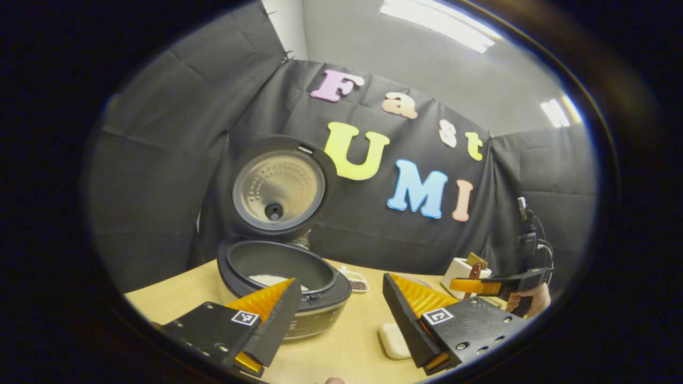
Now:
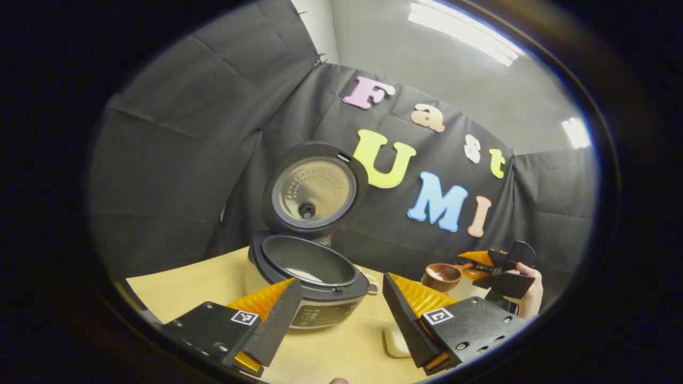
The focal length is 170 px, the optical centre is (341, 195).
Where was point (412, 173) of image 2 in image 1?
[387, 162]
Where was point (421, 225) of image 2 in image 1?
[403, 215]
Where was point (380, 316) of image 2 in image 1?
[372, 318]
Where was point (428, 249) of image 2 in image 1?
[413, 239]
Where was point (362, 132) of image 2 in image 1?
[332, 125]
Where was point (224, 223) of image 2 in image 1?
[202, 232]
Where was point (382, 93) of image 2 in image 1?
[351, 84]
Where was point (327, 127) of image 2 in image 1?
[295, 123]
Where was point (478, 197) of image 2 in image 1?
[458, 181]
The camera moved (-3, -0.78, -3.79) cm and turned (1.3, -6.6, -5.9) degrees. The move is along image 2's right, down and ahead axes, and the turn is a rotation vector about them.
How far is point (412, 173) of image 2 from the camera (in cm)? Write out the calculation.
In image 1: (387, 162)
Lens distortion: small
Corrected for the turn = (387, 162) rotated by (-1.3, 6.6, 5.9) degrees = (412, 171)
Parallax in y = 171 - 173 = -2 px, too small to triangulate
Estimated depth ≈ 95.1 cm
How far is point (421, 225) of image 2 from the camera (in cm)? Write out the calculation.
In image 1: (403, 215)
Lens distortion: too large to triangulate
Estimated depth ≈ 92.4 cm
